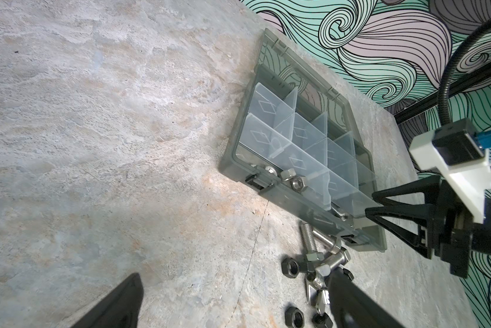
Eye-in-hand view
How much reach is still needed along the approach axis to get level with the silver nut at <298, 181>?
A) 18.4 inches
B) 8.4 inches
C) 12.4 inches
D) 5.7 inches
B
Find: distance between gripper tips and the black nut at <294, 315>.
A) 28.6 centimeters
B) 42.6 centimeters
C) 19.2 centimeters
C
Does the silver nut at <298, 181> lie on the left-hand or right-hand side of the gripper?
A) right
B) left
A
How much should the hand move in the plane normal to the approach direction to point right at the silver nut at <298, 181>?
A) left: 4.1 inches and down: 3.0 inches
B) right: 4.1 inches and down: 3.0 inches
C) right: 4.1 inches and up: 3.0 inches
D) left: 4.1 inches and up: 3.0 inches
B
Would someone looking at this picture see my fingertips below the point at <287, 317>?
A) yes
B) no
B
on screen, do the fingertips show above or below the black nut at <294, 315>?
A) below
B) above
B
